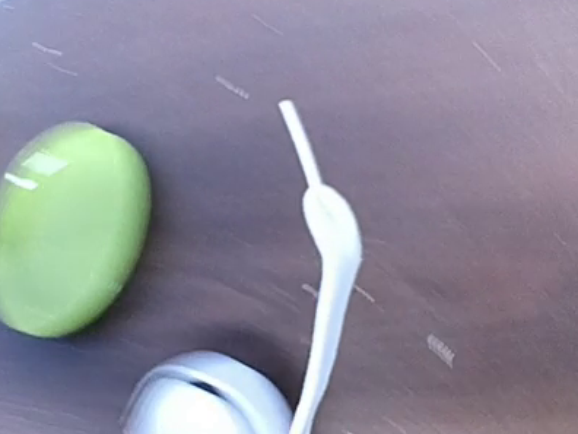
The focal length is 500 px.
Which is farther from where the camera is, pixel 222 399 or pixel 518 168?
pixel 518 168

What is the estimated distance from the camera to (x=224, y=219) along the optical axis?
286 mm

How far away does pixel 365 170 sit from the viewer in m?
0.263

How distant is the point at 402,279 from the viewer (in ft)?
0.771

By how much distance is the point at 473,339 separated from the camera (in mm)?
212

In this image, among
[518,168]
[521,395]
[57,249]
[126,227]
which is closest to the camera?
[521,395]

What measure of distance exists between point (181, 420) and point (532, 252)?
7.04 inches

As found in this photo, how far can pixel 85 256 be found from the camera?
1.029 feet

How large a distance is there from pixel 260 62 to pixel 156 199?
114 mm

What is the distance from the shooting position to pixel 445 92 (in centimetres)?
26.2

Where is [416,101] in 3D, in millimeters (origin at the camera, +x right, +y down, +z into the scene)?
(71, -65, 267)

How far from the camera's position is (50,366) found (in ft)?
0.988

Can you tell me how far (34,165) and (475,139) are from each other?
31.2 cm

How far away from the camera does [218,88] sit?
0.328 metres

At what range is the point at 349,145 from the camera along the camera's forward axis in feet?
0.895

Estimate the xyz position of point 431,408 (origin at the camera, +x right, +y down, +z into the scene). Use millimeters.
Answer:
(66, 86, 208)

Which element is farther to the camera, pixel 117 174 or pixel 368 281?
pixel 117 174

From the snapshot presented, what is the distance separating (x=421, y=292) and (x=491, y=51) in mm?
145

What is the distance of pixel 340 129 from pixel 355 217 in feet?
0.180

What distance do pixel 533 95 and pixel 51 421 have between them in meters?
0.356

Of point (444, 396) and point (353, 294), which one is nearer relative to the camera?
point (444, 396)

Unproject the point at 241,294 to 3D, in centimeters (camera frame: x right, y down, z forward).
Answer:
(-2.6, 4.2, 26.5)

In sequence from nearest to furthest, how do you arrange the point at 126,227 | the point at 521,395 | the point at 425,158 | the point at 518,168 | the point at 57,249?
the point at 521,395, the point at 518,168, the point at 425,158, the point at 126,227, the point at 57,249
